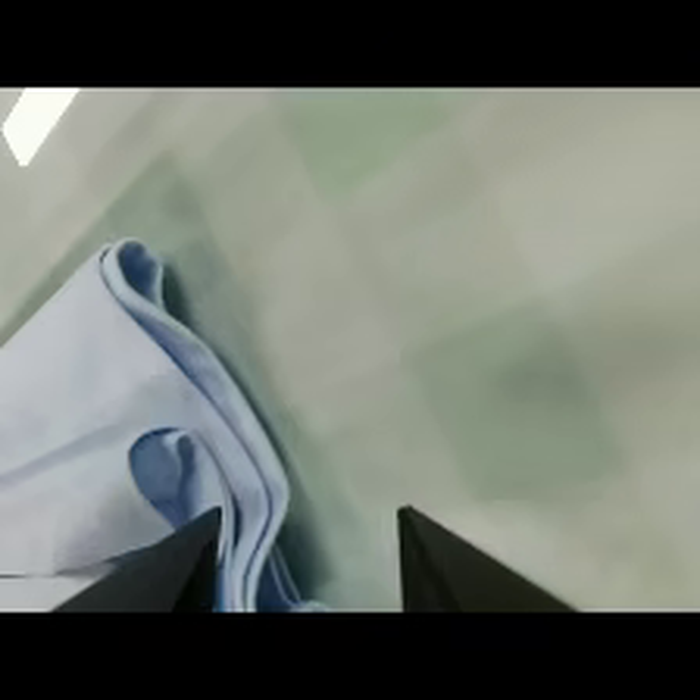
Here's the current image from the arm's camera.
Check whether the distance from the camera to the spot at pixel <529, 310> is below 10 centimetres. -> no
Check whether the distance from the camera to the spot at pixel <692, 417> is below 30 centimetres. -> yes
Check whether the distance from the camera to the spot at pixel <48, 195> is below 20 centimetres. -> no
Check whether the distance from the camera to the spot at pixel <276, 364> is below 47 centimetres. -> yes
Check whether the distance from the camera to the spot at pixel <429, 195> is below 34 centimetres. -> yes
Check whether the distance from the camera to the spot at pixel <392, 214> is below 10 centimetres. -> no
